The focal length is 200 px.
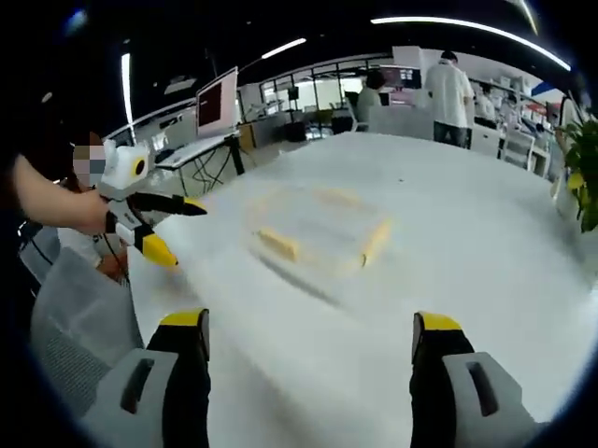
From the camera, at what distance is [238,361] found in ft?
0.546

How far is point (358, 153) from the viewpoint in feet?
2.252

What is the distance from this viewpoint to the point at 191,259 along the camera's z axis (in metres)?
0.317

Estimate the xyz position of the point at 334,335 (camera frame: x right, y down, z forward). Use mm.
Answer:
(29, 113, 183)

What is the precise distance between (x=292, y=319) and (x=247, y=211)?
29.0cm

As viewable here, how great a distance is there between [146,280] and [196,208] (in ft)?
0.608

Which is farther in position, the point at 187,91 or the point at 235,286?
the point at 187,91

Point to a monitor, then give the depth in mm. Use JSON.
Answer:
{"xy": [217, 102], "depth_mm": 591}

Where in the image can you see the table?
[486,233]

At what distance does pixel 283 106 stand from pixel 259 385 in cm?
582.5

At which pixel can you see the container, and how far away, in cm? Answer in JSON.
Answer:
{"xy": [320, 228], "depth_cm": 33.8}

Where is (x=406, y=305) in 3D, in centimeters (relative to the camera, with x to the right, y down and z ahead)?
(11.5, 9.0, 19.3)

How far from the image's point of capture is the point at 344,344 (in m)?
0.172

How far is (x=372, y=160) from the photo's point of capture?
1.984ft

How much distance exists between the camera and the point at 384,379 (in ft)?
0.435

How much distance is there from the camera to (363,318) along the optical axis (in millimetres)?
193

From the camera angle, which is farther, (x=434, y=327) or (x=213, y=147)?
(x=213, y=147)

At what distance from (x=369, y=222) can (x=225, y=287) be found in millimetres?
254

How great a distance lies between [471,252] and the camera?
22.8cm

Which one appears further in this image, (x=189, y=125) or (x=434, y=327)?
(x=189, y=125)
